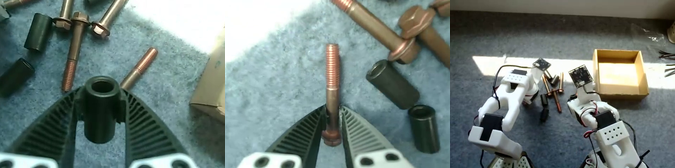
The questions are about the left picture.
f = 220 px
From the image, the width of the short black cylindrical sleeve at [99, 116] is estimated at 0.7 inches.
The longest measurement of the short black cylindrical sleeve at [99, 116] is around 1.5 inches.
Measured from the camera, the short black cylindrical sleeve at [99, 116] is 4.5 inches away.
